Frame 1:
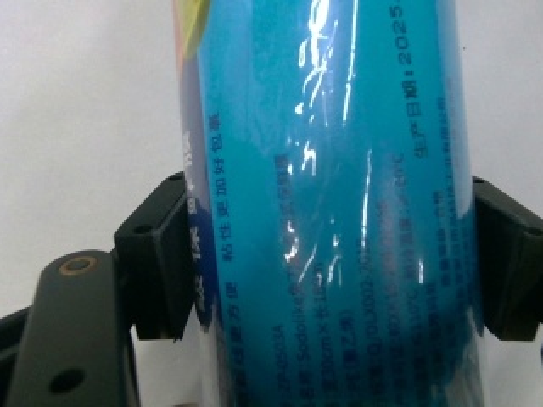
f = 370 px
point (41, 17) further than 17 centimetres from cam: no
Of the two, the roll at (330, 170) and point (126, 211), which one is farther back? point (126, 211)
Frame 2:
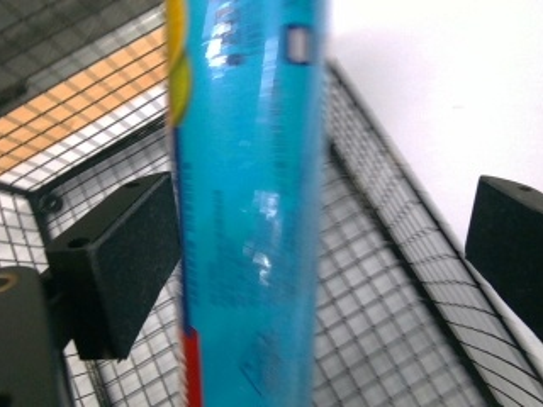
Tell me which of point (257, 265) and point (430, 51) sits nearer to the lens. point (257, 265)
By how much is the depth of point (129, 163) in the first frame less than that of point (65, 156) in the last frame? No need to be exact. 16 centimetres
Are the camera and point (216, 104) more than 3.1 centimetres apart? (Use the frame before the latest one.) yes
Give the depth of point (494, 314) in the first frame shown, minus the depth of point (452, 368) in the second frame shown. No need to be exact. -13 centimetres
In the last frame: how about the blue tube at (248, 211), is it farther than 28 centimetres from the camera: no
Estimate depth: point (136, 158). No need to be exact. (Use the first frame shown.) 11 centimetres
